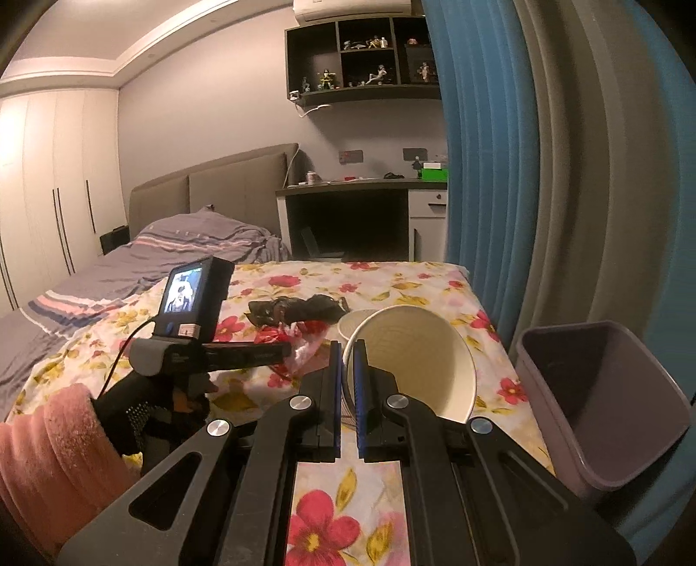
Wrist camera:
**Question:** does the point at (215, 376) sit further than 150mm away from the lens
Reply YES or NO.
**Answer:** YES

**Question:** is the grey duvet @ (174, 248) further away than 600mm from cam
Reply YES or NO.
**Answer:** YES

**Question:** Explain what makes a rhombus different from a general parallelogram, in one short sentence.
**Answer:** A rhombus has four sides of equal length, while a general parallelogram only needs its opposite sides to be equal.

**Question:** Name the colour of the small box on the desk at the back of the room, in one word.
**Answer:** Green

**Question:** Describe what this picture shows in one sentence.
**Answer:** A black two-jawed gripper is at a round cream container on a flower-patterned cloth in a bedroom, with a bed, a desk, curtains and an open bin around it, and a pink-sleeved arm and a small lit screen on the left.

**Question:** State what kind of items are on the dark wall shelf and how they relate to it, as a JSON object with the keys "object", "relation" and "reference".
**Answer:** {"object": "figurines", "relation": "on", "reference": "dark wall shelf"}

